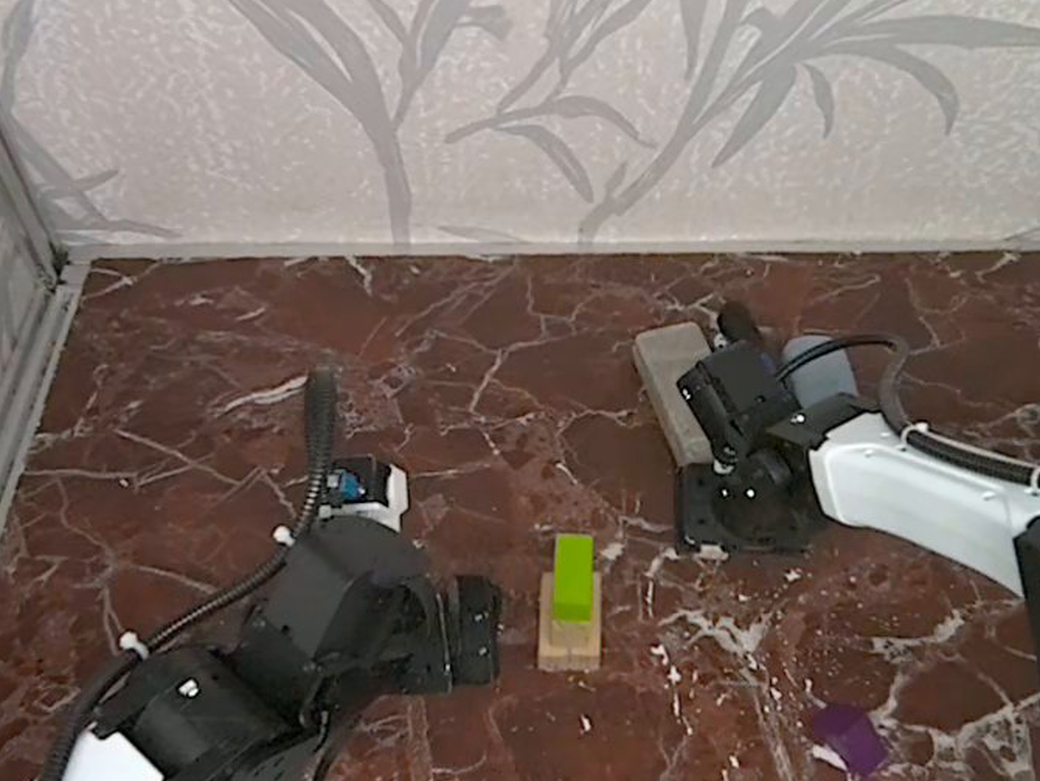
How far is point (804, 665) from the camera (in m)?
0.938
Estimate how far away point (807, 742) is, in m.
0.899
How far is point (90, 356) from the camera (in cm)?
115.4
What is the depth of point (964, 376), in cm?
114.4
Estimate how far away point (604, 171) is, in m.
1.208
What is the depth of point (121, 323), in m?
1.186
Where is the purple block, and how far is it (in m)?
(846, 727), 0.889 m
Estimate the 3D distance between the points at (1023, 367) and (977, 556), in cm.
61.4
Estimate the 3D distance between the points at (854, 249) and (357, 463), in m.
0.741
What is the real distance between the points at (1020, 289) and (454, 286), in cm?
60.3
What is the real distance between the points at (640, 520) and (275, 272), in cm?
48.8
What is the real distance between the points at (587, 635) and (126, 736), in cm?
45.4
